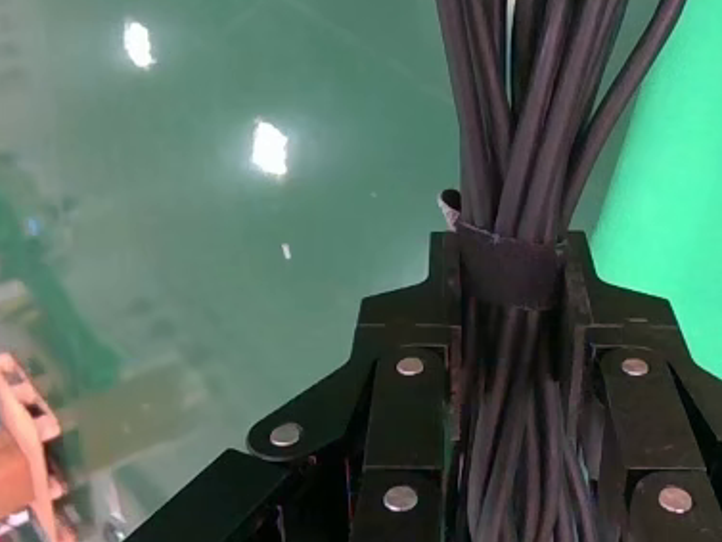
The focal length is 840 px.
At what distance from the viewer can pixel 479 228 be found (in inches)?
5.97

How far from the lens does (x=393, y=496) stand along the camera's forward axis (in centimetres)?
9.7

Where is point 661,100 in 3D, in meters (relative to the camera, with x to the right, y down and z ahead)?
(0.155, -0.088, 0.411)

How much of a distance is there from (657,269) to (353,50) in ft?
0.899

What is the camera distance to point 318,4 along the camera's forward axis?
0.607 metres

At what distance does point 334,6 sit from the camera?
0.596 m

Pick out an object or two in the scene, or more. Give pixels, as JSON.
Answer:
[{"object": "data cable", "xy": [539, 6]}]

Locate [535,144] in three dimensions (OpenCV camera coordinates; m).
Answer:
(0.031, -0.022, 0.143)

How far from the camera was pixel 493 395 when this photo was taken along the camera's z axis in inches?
6.05

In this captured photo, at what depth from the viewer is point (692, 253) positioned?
0.425 metres

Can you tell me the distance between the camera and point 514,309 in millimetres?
150

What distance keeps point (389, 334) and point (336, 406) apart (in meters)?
0.020

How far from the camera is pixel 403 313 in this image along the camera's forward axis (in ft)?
0.461
